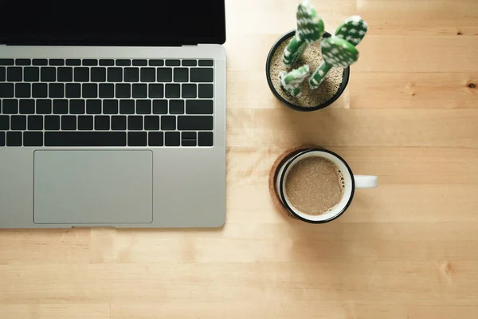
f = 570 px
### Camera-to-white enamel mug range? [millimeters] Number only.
613

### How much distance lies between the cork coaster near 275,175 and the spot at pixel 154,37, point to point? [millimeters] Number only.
207

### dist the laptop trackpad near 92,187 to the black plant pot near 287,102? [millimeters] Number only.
237

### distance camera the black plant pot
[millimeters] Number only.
622

